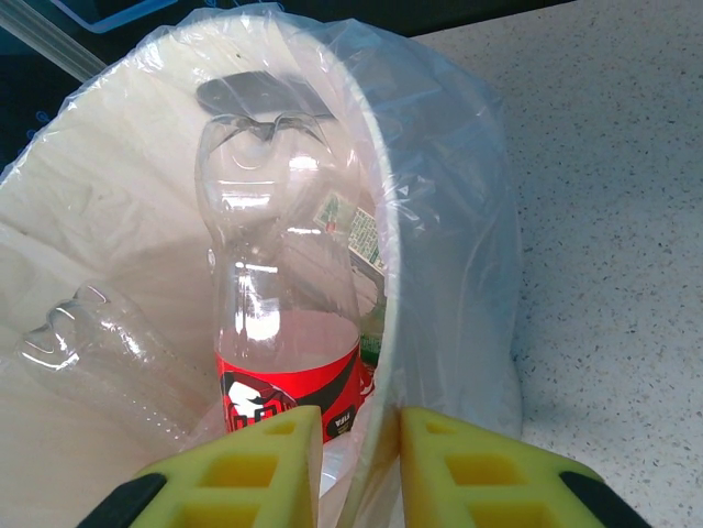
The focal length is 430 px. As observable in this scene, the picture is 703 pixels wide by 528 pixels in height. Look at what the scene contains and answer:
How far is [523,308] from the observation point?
366 mm

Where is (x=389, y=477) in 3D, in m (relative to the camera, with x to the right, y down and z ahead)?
(0.008, 0.045, 0.092)

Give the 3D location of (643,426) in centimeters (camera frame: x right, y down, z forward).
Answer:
(20.4, 11.1, 29.9)

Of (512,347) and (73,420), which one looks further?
(512,347)

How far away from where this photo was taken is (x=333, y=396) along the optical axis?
0.20m

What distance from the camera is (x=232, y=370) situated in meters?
0.19

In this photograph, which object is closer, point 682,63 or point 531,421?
point 531,421

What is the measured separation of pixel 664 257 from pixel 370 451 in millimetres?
345

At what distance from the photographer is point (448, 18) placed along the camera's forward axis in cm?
51.0

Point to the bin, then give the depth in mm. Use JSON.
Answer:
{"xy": [111, 220], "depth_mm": 260}

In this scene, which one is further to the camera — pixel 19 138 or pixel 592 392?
pixel 19 138

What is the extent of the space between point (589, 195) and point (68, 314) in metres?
0.40

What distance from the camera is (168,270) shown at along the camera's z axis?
0.936ft

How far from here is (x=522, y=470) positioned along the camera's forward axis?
0.06 metres

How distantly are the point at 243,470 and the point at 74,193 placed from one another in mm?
237

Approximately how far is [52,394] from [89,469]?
0.158ft

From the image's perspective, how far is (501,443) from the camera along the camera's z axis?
0.234 feet

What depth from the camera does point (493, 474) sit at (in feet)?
0.23
